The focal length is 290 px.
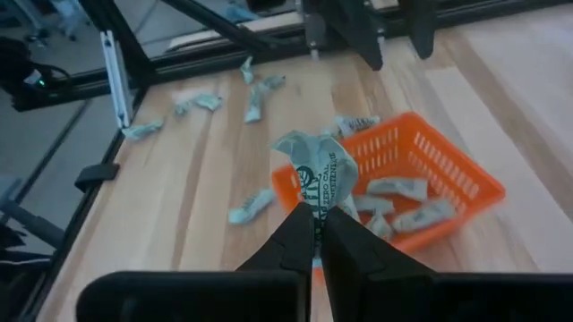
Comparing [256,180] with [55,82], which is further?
[55,82]

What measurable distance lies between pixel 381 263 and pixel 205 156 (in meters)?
0.342

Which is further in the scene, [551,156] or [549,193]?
[551,156]

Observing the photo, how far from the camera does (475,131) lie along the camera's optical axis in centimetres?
31.9

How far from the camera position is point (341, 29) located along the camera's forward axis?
198mm

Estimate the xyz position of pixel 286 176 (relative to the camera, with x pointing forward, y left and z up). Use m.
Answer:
(0.267, 0.002, -0.012)

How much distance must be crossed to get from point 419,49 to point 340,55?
296mm

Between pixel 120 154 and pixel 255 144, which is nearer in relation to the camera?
pixel 255 144

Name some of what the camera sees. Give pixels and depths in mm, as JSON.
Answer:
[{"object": "bin", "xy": [421, 179], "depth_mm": 284}]

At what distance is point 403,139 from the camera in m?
0.291

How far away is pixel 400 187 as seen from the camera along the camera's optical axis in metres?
0.272

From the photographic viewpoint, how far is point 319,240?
0.093m

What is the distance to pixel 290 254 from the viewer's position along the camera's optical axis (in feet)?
0.216

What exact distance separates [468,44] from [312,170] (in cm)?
44.4

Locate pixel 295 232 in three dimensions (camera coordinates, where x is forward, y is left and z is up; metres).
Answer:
(0.078, -0.002, -0.019)

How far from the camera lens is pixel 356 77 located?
0.423 m

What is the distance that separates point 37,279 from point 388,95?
45.7 cm

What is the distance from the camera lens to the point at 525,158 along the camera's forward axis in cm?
28.5
